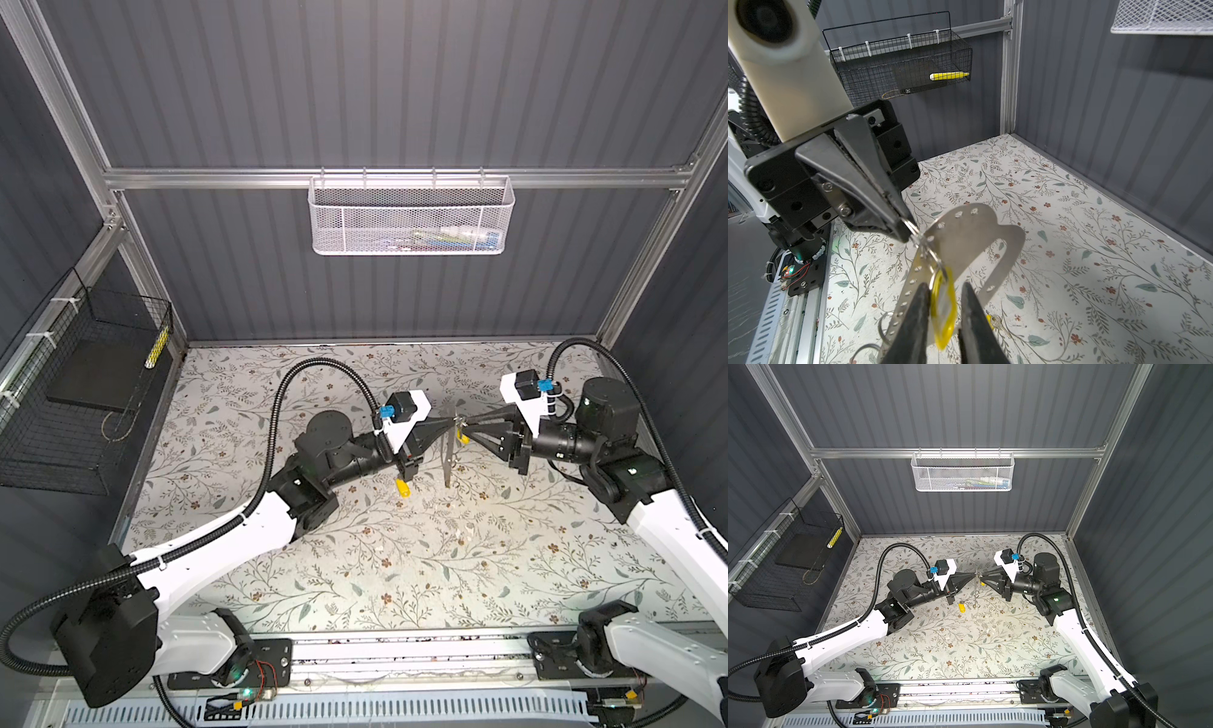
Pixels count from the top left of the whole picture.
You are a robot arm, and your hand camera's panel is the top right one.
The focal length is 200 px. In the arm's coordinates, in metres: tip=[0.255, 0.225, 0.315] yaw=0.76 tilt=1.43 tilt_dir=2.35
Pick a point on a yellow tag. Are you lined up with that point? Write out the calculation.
Yellow tag: pixel (943, 309)
Going straight down, the gripper lands at: (943, 294)
Gap right in the picture ≈ 0.000 m
Gap up in the picture ≈ -0.006 m
Picture right, in the arm's axes = (cos(yaw), sin(yaw)) = (cos(0.76), sin(0.76)) = (0.725, 0.689)
Picture up, in the arm's axes = (-sin(yaw), cos(yaw)) = (-0.689, 0.725)
Move = gap right * picture right + gap up * picture up = 0.000 * (0.725, 0.689) + (-0.006) * (-0.689, 0.725) = (0.004, -0.004) m
Target = tip + move = (0.255, 0.225) + (0.004, -0.004) = (0.259, 0.221) m
Length of the move = sqrt(0.004^2 + (-0.004)^2) = 0.006 m
Lined up (within 0.02 m)? 0.006 < 0.02, so yes
